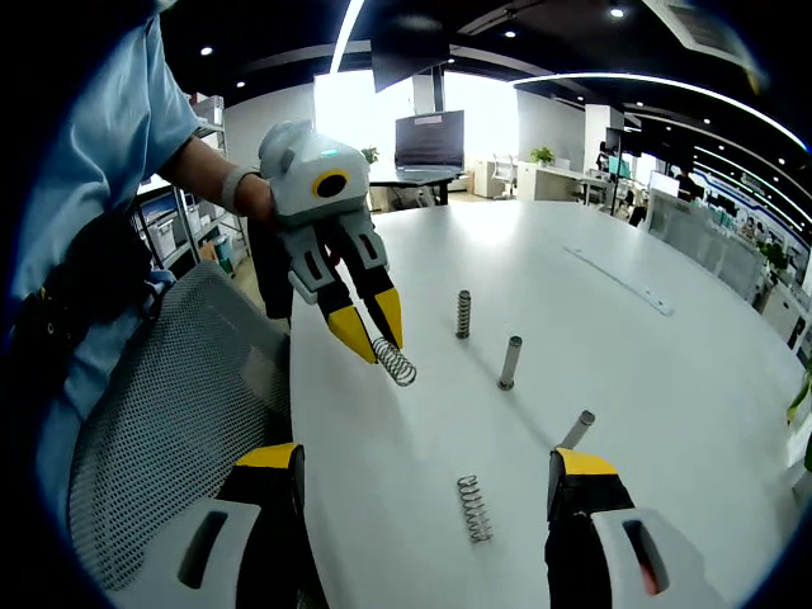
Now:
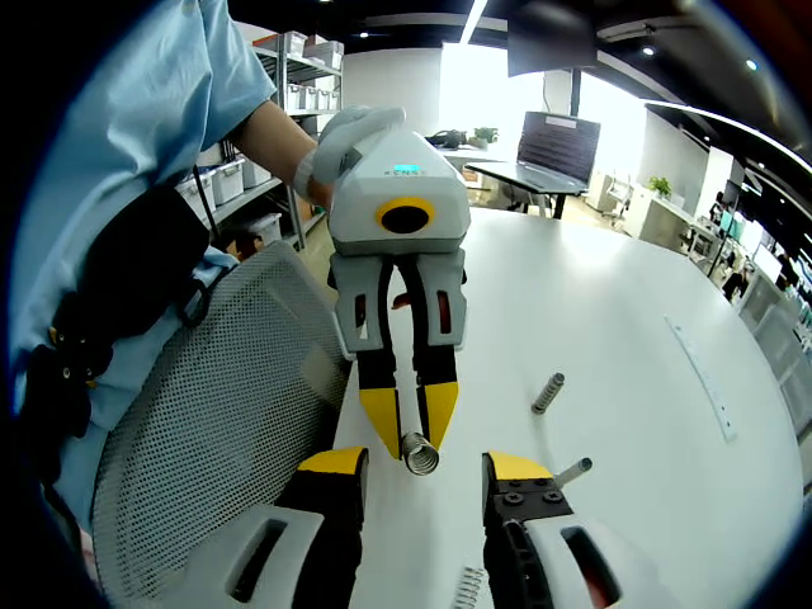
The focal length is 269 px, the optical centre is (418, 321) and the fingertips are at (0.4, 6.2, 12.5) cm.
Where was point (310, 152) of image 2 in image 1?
[233, 169]
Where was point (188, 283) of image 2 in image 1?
[143, 286]
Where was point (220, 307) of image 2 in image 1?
[170, 313]
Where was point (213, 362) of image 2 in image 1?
[169, 359]
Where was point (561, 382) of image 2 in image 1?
[468, 297]
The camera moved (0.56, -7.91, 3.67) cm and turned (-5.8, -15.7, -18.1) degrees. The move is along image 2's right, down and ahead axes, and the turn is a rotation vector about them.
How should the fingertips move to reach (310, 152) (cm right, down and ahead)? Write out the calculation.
Same point in image 1: (233, 169)
Lens distortion: too large to triangulate
Estimated depth ≈ 19.3 cm
Right of the camera ≈ -9.7 cm
Down from the camera ≈ -15.2 cm
Offset = (right, down, depth) − fingertips = (-9.7, -15.2, 19.3) − (0.4, 6.2, 12.5) = (-10.1, -21.4, 6.8) cm
Would closing now pinch that exact spot? no
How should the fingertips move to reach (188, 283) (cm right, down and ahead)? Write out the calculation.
Same point in image 1: (143, 286)
Lens distortion: too large to triangulate
Estimated depth ≈ 14.2 cm
Right of the camera ≈ -16.8 cm
Down from the camera ≈ -2.8 cm
Offset = (right, down, depth) − fingertips = (-16.8, -2.8, 14.2) − (0.4, 6.2, 12.5) = (-17.2, -9.0, 1.7) cm
Would closing now pinch that exact spot? no
